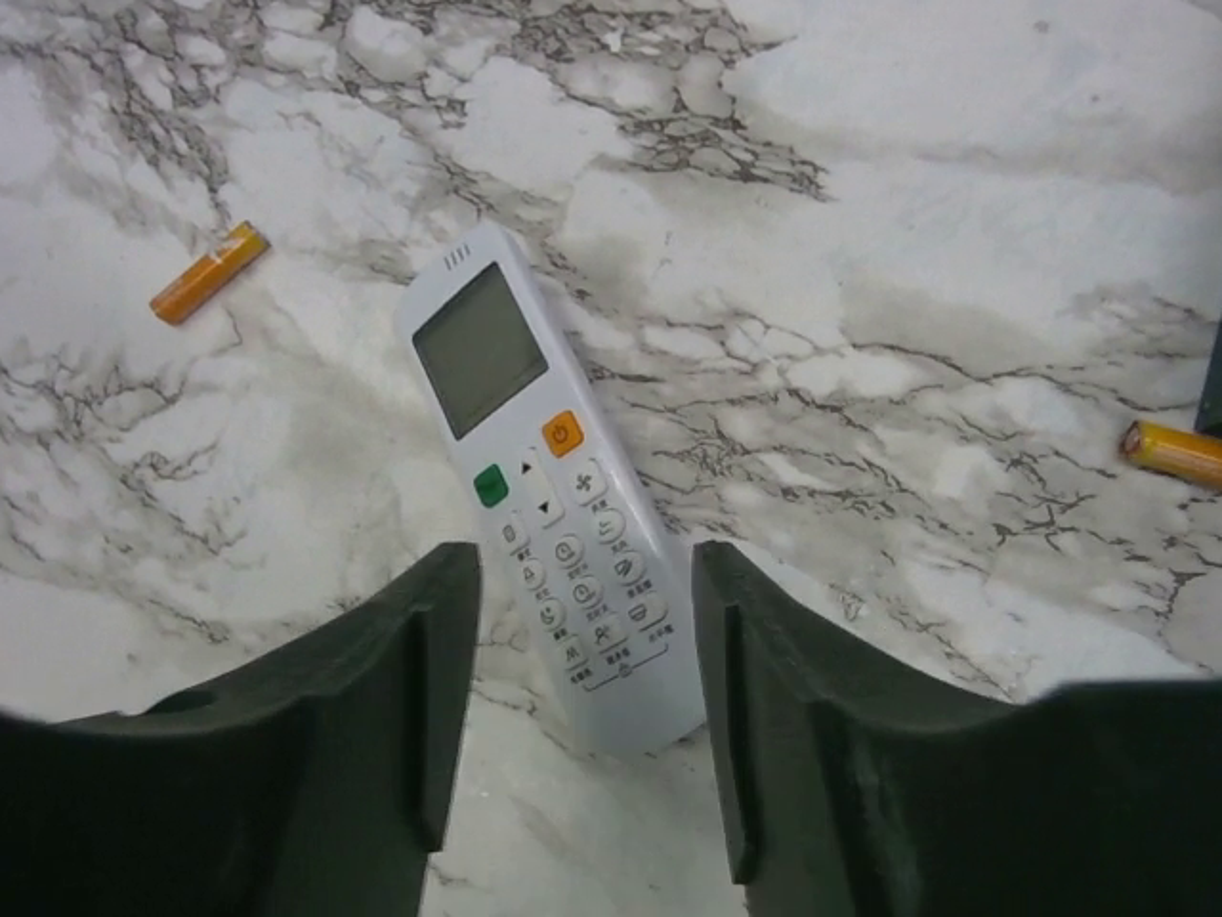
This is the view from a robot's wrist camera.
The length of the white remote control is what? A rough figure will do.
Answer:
roughly 149 mm
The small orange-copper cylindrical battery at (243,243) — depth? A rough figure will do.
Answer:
roughly 245 mm
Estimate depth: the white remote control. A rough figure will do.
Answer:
roughly 194 mm
